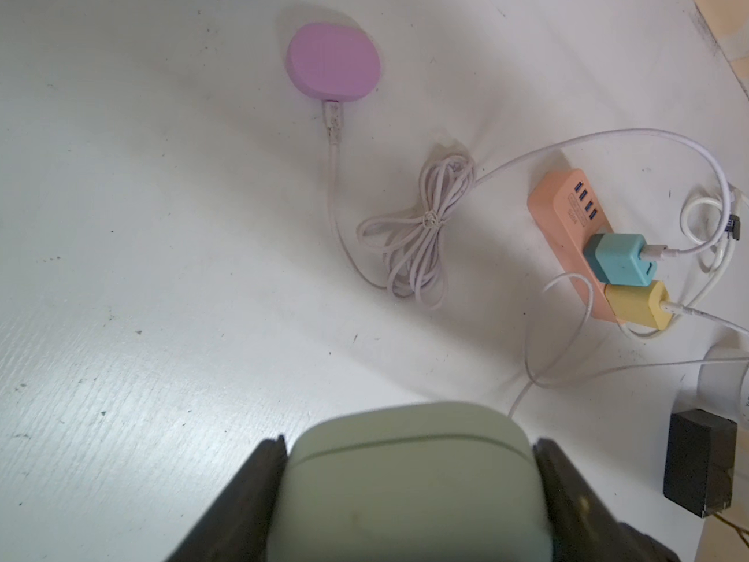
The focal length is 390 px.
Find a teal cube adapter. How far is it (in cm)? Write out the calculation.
Pixel: (612, 250)
Opposite edges: (619, 285), (621, 233)
Size in pixels = sqrt((621 - 619)**2 + (285 - 233)**2) = 52 px
Real size ~ 4.3 cm
Distance from the camera = focal length * real size / size in pixels = 390 * 4.3 / 52 = 32.2 cm
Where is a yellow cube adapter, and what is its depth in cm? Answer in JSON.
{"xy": [635, 301], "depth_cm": 34.5}
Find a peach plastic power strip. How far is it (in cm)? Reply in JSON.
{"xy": [566, 207], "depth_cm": 34.4}
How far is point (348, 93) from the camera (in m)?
0.253
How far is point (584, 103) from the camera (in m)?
0.393
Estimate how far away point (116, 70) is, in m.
0.212
